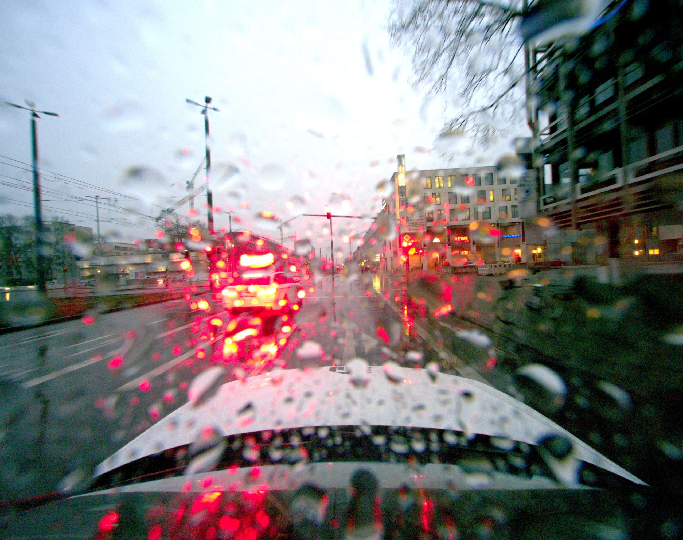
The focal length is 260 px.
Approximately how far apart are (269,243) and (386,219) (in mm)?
13949

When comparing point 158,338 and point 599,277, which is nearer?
point 158,338

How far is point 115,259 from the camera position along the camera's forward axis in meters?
79.5

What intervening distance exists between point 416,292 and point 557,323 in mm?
7436

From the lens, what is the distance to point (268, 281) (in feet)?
26.5

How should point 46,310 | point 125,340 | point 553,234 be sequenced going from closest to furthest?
1. point 125,340
2. point 46,310
3. point 553,234

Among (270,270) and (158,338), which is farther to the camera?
(270,270)

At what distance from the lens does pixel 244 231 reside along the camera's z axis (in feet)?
69.3

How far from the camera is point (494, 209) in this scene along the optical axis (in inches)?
2085

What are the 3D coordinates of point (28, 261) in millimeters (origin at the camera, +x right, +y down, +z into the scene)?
(-23294, -619, 19758)

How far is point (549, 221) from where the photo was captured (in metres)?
15.6

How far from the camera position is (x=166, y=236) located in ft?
62.1

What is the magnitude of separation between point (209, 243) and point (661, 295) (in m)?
23.2

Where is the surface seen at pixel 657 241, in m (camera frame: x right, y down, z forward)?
(66.86, -5.84, 53.40)

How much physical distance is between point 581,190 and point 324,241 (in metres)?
39.6

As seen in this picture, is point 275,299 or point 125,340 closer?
point 125,340

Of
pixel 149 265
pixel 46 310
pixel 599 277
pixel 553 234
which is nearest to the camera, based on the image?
pixel 599 277

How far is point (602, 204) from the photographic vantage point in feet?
40.5

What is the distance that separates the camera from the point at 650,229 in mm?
17867

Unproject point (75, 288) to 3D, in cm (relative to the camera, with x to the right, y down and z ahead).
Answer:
(-2050, 138, 2043)

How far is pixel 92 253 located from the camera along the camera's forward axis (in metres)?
21.2

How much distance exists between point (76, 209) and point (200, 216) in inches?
380

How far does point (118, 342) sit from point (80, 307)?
25.4 ft
